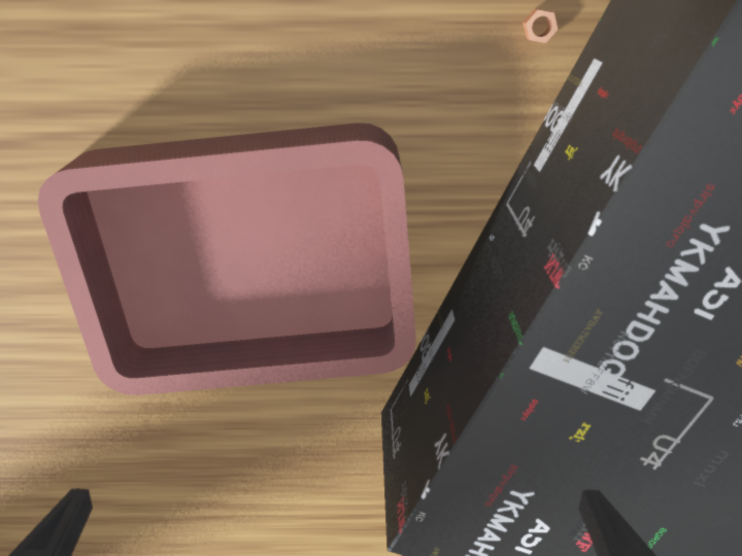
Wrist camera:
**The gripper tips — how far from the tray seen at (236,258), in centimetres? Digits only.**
13.3

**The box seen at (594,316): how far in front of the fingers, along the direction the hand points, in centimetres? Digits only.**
5.0

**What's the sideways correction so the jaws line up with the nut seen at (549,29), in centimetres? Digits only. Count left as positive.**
-7.1

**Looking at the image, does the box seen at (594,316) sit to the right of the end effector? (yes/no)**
yes

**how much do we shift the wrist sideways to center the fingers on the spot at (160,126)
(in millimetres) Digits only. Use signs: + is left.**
+65

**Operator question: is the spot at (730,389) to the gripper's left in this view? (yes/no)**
no

